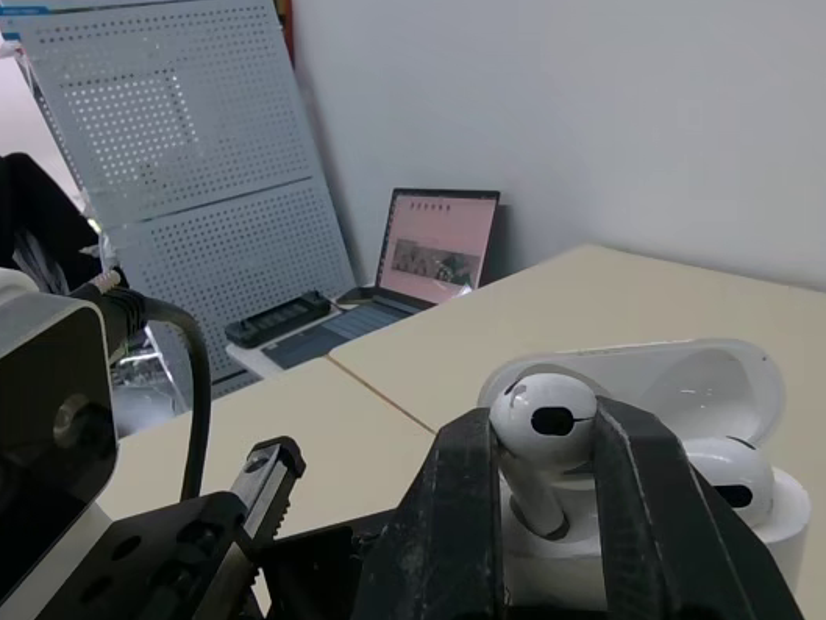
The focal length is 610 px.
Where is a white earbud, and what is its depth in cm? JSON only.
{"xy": [544, 416], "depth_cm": 9.2}
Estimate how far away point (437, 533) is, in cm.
6.6
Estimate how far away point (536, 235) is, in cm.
92.6
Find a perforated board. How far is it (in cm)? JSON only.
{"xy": [163, 160], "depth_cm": 115.5}
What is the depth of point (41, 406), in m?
0.102
